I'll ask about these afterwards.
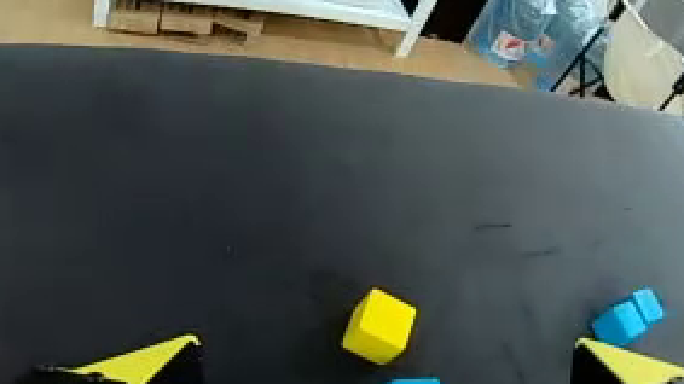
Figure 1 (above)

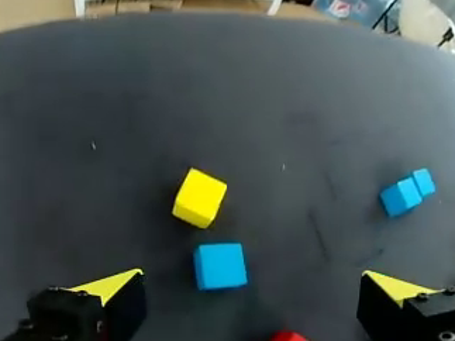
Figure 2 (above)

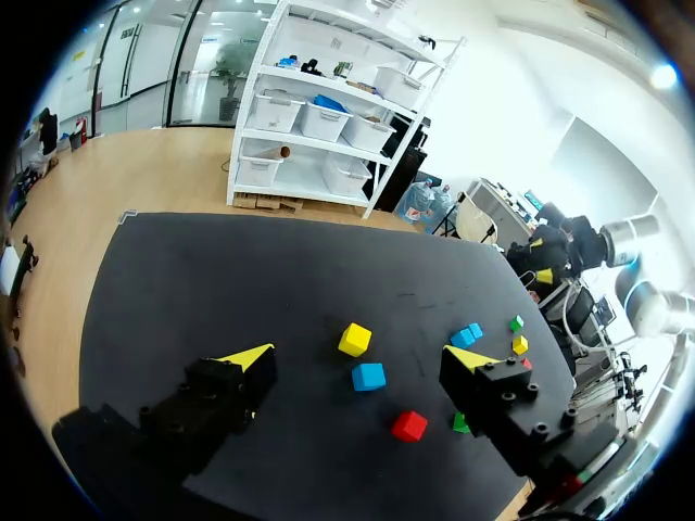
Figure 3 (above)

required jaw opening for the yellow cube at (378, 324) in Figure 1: 3.6 centimetres
